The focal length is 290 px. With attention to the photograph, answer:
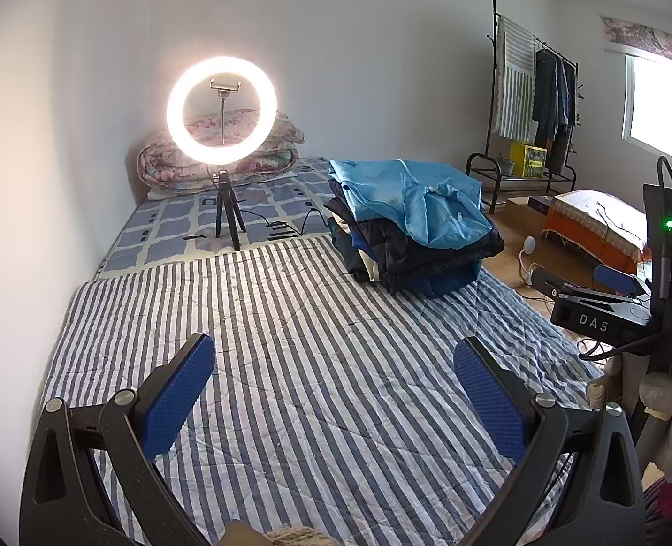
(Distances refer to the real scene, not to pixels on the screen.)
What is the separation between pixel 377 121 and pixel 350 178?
54.21 inches

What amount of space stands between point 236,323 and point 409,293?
12.86 inches

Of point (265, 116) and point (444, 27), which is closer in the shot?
point (265, 116)

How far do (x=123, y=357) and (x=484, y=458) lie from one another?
21.62 inches

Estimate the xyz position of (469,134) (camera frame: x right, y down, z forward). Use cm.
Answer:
(106.5, -108.5, 194.5)

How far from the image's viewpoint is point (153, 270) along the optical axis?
1.877ft

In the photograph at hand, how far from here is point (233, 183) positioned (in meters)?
1.125

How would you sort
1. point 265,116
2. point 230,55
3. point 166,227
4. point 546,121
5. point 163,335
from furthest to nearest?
1. point 546,121
2. point 230,55
3. point 166,227
4. point 265,116
5. point 163,335

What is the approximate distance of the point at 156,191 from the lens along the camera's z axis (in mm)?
996

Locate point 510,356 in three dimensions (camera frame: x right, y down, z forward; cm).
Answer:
(29.6, 14.5, 41.7)

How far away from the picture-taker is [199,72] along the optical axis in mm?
464

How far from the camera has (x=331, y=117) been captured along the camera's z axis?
1.558 metres

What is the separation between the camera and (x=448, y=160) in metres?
2.013

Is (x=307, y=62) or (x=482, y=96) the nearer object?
(x=307, y=62)

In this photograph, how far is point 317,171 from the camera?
1354mm

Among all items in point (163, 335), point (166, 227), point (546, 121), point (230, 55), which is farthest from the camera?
point (546, 121)

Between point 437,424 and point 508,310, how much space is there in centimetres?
31.0

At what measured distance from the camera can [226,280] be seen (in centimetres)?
57.4

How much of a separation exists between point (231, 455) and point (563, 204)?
1.856m

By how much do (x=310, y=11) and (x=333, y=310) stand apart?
5.446 feet

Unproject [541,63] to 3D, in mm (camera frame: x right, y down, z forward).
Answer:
(1591, -1561, 1345)

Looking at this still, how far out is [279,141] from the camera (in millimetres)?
1105

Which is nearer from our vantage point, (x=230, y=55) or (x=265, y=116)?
(x=265, y=116)
